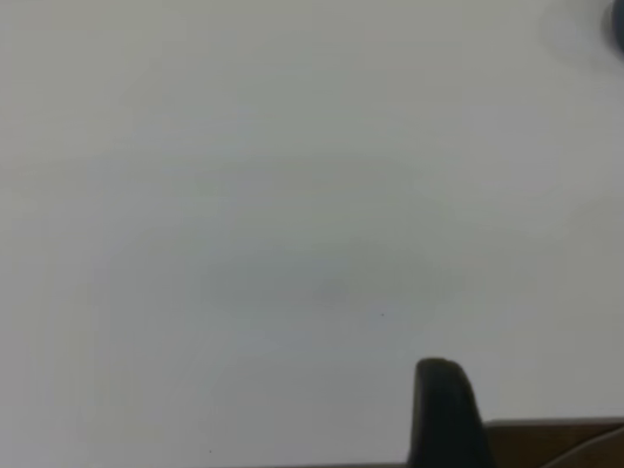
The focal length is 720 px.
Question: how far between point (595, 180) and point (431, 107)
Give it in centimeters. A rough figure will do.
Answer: About 13 cm.

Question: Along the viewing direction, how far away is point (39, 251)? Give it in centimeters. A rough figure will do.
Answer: About 52 cm.

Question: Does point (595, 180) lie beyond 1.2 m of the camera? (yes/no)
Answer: No.

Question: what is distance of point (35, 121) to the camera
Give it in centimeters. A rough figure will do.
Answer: About 57 cm.

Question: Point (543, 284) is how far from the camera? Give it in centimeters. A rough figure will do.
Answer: About 50 cm.

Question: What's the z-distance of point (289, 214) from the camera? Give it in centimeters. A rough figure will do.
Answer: About 53 cm.

